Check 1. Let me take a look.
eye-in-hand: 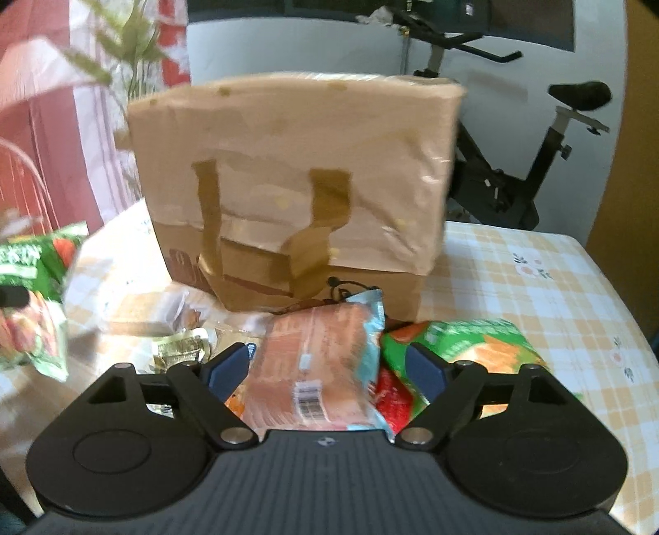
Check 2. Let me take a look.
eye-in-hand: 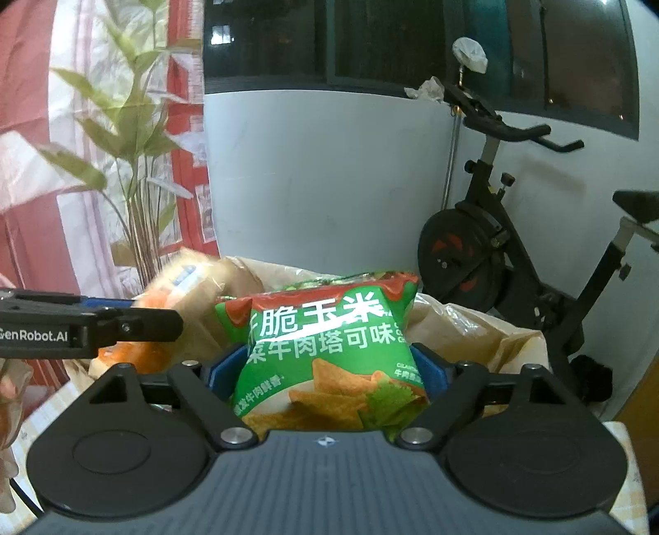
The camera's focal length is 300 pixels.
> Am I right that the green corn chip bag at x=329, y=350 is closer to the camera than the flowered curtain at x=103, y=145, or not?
yes
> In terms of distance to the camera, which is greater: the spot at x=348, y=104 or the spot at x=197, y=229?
the spot at x=348, y=104
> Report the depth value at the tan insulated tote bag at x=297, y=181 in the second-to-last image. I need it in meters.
0.206 metres
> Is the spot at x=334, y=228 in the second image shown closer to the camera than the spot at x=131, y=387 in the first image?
no
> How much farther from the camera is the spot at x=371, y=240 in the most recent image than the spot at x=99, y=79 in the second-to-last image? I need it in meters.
0.936 metres
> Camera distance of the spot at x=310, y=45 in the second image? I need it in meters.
1.029 metres
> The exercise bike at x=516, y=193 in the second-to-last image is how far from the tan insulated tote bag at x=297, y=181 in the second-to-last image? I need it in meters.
1.062 metres
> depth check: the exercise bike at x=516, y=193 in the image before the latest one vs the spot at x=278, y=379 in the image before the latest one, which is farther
the exercise bike at x=516, y=193 in the image before the latest one
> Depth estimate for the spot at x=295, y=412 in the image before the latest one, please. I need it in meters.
0.174 metres
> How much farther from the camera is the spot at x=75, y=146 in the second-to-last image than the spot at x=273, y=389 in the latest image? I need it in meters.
0.312 metres
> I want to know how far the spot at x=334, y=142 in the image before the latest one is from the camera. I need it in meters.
0.179 metres
